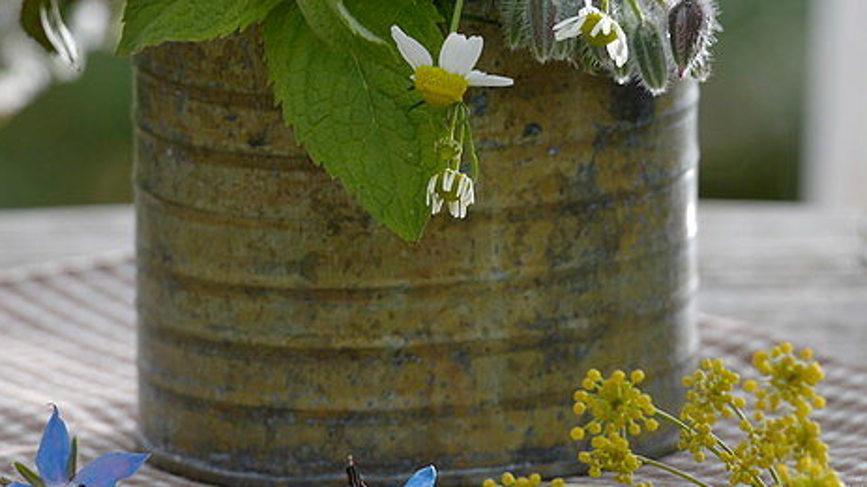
**Question:** To pick up the ribbed metal can, how wide is it across, in centimeters? No need to be exact. Don't use digits.
**Answer:** ten centimetres

**Question:** Find the depth of the ribbed metal can. Give it in centimeters. No need to be exact. Don't use digits.
**Answer:** sixty-seven centimetres

